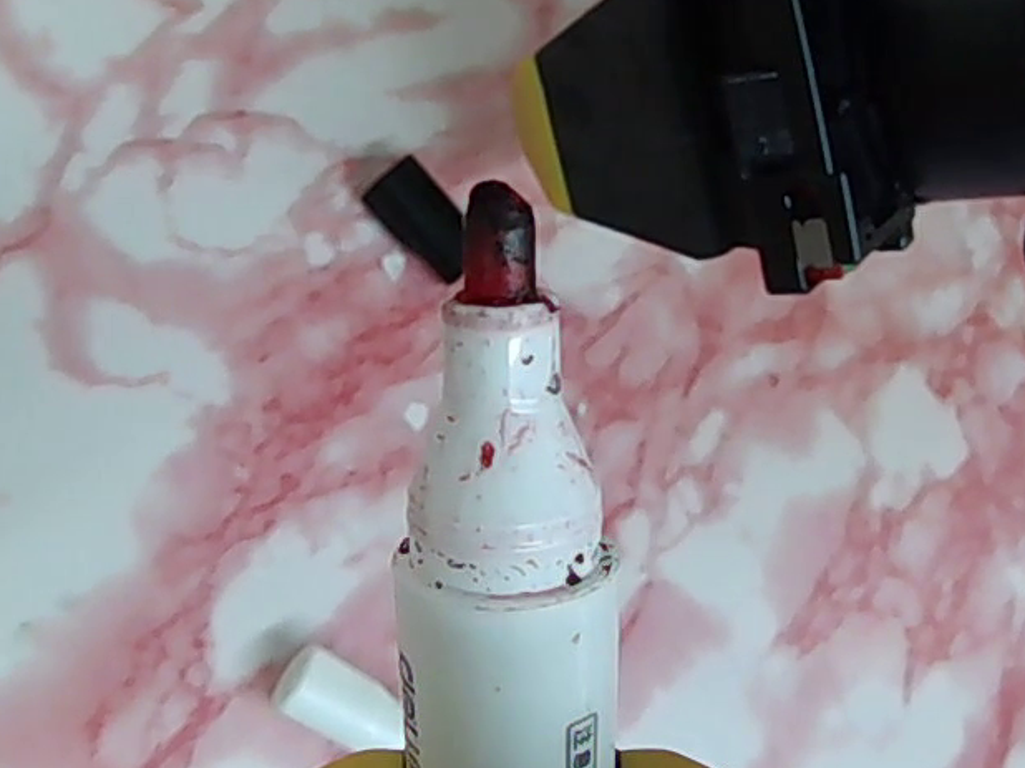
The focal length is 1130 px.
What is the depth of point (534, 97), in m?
0.244
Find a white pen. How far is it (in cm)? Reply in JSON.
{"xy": [510, 601], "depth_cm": 6.6}
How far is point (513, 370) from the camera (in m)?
0.067
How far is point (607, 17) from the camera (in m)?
0.222
